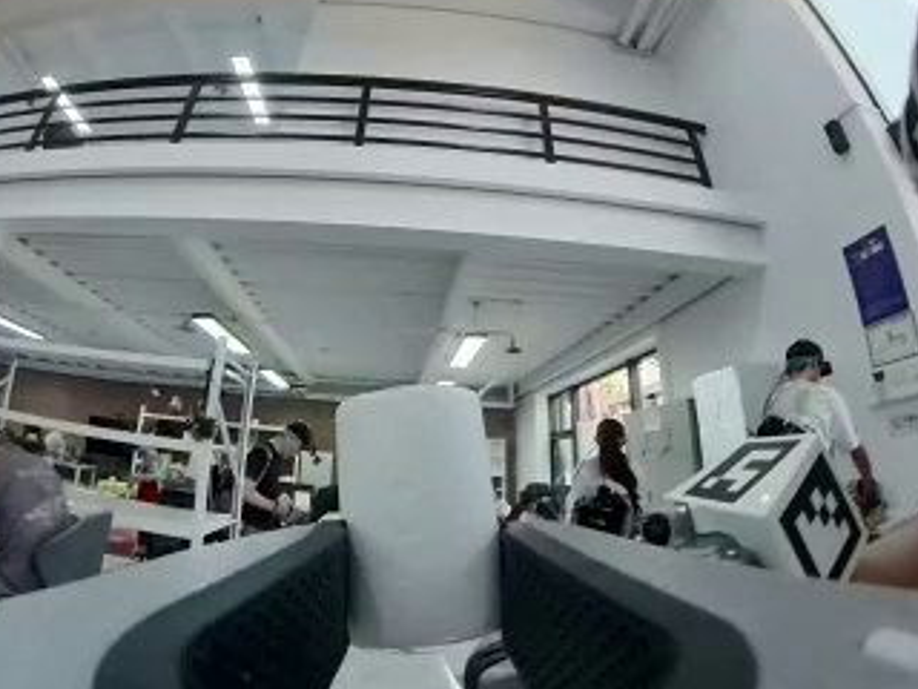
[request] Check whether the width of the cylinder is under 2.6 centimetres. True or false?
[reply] false
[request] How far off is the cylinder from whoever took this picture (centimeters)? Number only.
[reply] 10.7
